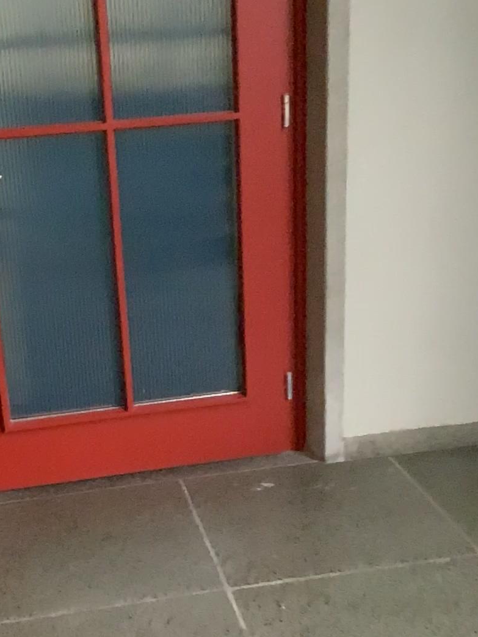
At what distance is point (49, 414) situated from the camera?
2.97 metres

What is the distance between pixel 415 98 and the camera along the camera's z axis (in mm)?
2927

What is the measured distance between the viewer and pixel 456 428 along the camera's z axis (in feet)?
10.8

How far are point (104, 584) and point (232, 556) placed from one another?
36cm

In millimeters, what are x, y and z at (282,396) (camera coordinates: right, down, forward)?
(141, 251, 3158)

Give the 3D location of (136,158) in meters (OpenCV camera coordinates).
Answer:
(-0.30, -0.46, 2.82)

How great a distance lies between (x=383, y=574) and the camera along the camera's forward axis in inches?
99.9

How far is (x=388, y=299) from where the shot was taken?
3.10 m

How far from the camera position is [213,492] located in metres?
2.98

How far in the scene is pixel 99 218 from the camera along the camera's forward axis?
283cm

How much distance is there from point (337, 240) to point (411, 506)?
82 centimetres

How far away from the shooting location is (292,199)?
2.96 metres

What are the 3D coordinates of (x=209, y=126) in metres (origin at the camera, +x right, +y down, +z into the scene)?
(-0.09, -0.56, 2.86)

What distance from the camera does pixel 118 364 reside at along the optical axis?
298 cm
